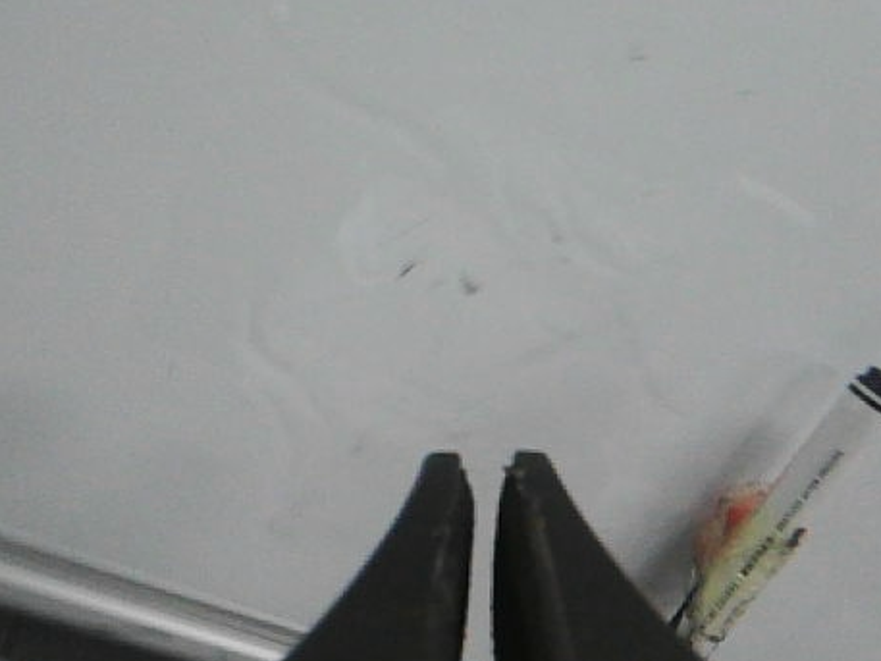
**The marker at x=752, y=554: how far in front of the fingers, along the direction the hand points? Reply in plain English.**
For the fingertips to be even with the marker at x=752, y=554, the arm must advance 0.131 meters.

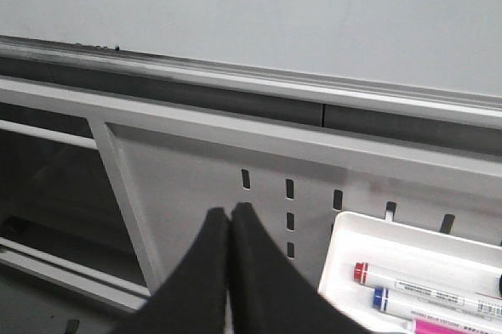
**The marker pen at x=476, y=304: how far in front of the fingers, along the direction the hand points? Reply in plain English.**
For the fingertips to be even with the marker pen at x=476, y=304, the arm must advance 0.129 meters.

